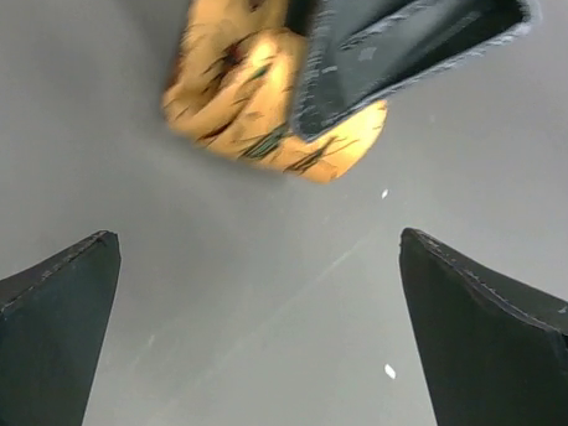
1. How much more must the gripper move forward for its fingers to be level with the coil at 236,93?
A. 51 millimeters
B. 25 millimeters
A
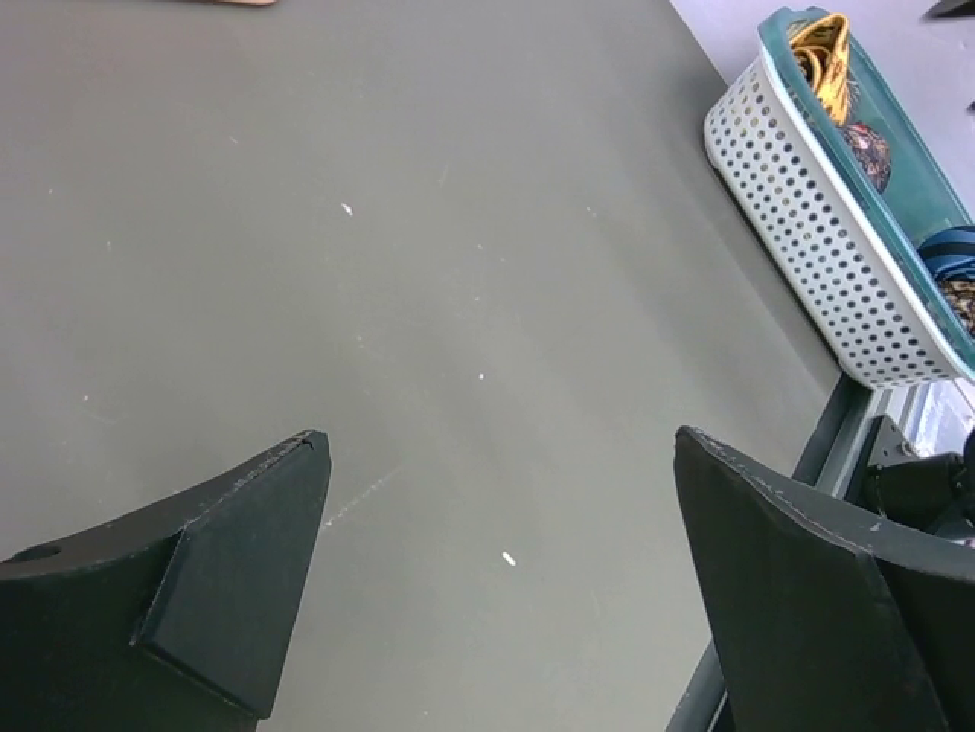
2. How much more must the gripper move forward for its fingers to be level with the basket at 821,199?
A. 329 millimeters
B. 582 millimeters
A
